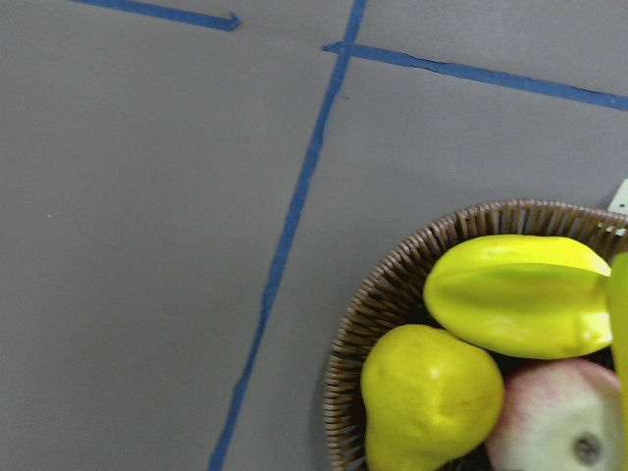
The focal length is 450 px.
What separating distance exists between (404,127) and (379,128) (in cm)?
1.8

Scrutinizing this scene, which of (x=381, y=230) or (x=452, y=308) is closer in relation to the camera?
(x=452, y=308)

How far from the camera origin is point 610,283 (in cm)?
21.0

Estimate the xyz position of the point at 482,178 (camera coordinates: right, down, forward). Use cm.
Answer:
(11.5, -3.8, 31.2)

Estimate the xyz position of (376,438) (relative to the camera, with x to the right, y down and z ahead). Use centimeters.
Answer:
(3.1, 10.5, 23.3)

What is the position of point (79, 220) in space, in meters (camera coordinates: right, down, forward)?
(-0.178, -0.010, 0.344)

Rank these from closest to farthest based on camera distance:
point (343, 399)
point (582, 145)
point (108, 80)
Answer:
point (343, 399) → point (582, 145) → point (108, 80)

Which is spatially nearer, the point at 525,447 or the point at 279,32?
the point at 525,447

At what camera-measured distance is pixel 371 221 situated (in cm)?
31.7

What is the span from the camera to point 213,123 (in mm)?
342

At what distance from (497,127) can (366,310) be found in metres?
0.162

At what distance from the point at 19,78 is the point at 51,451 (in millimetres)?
290

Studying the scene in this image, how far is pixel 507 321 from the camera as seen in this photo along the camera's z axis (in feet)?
0.748

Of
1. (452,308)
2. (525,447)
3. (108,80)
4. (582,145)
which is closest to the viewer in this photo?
(525,447)

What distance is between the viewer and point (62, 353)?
0.330 m

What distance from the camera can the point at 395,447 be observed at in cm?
22.5

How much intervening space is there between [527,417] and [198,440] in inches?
8.28

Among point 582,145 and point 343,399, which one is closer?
point 343,399

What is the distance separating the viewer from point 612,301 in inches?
8.09

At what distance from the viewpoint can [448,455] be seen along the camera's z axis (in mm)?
217

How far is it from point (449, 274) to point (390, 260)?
38mm

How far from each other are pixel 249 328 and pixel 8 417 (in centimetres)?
19.0

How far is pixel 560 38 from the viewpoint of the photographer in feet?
1.051
